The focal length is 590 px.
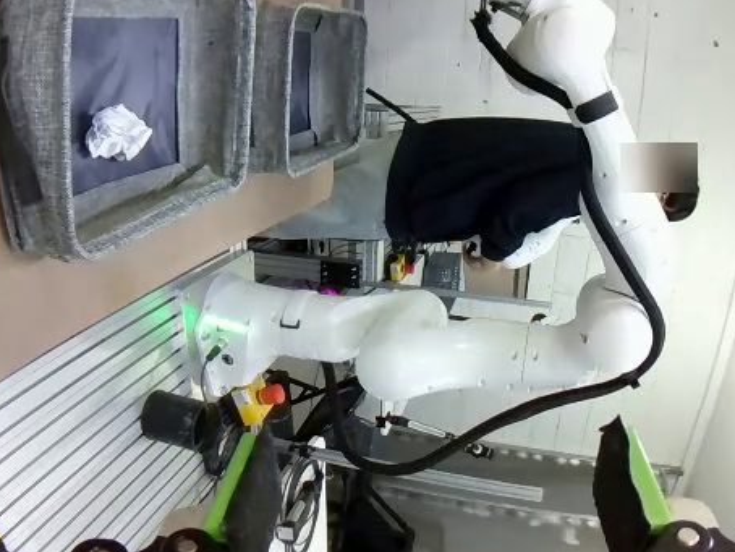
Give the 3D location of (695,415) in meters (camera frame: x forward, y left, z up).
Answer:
(3.704, -2.360, -1.005)

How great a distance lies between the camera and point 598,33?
27.51 inches

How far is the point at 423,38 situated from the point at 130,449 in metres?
3.05

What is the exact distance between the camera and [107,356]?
75.1 cm

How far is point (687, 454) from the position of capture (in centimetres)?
379.1

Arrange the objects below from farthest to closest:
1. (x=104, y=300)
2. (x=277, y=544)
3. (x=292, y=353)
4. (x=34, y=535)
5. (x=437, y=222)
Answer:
1. (x=437, y=222)
2. (x=277, y=544)
3. (x=292, y=353)
4. (x=34, y=535)
5. (x=104, y=300)

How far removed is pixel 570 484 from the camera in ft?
12.52

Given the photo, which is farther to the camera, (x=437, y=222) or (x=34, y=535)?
(x=437, y=222)

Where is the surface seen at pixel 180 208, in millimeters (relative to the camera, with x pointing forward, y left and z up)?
(524, 173, 63)

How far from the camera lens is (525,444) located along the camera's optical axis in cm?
411.5

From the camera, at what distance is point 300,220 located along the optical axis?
71.29 inches

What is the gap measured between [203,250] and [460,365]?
39.5 cm

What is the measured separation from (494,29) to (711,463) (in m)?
3.13

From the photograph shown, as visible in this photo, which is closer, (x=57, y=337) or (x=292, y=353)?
(x=57, y=337)

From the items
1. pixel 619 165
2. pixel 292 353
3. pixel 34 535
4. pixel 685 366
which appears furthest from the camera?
pixel 685 366

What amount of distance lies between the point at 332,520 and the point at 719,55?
3.44 m

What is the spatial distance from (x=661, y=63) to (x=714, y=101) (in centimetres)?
40.7

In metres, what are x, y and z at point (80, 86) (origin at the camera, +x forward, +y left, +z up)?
(0.450, 0.251, 0.164)

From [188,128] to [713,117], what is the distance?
3.43 metres

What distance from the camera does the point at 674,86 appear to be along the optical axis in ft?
10.04

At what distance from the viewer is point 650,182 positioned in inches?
28.35

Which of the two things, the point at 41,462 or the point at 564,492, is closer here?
the point at 41,462

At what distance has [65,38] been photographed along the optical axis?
0.33m
